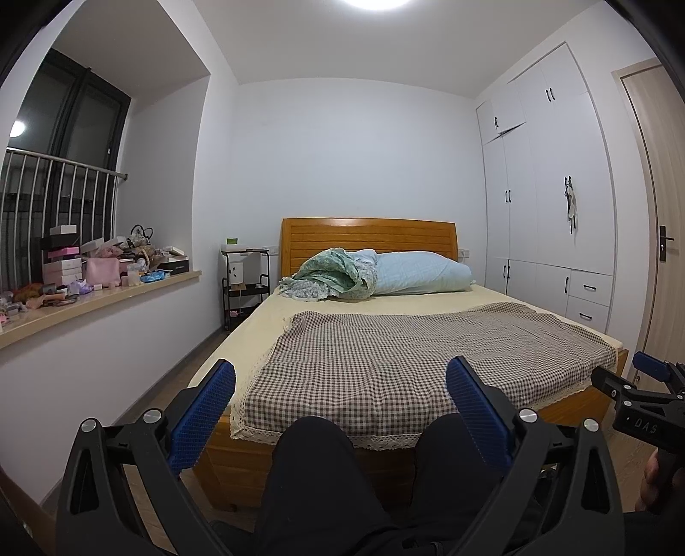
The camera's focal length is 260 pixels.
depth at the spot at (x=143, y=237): 1.4 metres.
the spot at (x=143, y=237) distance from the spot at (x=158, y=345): 0.8 metres.
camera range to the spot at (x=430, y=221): 2.5 metres.
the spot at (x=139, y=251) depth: 1.4 metres.
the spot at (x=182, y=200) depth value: 1.6 metres.
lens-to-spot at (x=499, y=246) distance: 2.4 metres.
